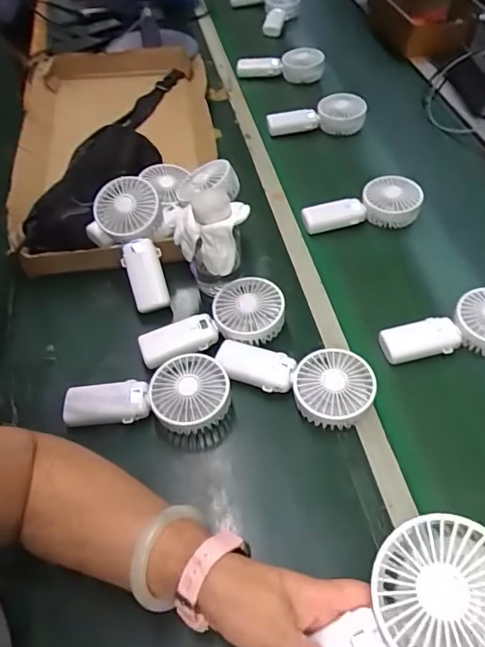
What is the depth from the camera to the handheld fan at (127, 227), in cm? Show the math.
Edge pixels: (129, 176), (142, 313)
Actual size across the line of sight ≈ 18.9 cm
Apparent size = √((142 - 129)² + (313 - 176)²) = 138 px
Focal length ≈ 480 px
Distance = focal length · actual size / apparent size = 480 · 18.9 / 138 = 65.7 cm
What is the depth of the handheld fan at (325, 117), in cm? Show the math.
Edge pixels: (265, 117), (366, 116)
Actual size across the line of sight ≈ 19.6 cm
Apparent size = √((366 - 265)² + (117 - 116)²) = 101 px
Distance = focal length · actual size / apparent size = 480 · 19.6 / 101 = 93.1 cm
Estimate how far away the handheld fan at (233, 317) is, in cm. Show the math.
Edge pixels: (138, 337), (285, 303)
Actual size across the line of sight ≈ 18.8 cm
Apparent size = √((285 - 138)² + (337 - 303)²) = 151 px
Distance = focal length · actual size / apparent size = 480 · 18.8 / 151 = 59.8 cm
